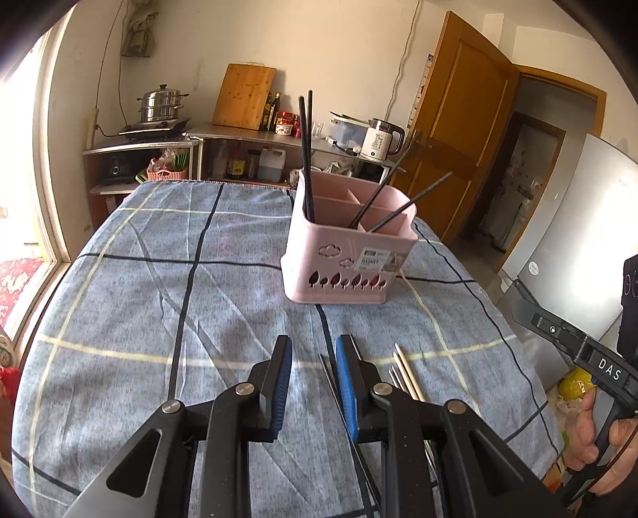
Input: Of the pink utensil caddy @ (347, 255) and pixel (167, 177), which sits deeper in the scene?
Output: Pixel (167, 177).
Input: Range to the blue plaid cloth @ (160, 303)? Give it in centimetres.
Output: About 24.3 cm.
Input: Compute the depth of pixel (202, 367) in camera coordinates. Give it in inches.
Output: About 8.1 in.
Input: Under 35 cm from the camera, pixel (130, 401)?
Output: Yes.
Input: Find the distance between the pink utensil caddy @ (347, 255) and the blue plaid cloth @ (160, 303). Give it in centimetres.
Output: About 22.6 cm.
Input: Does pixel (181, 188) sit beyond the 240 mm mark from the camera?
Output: Yes.
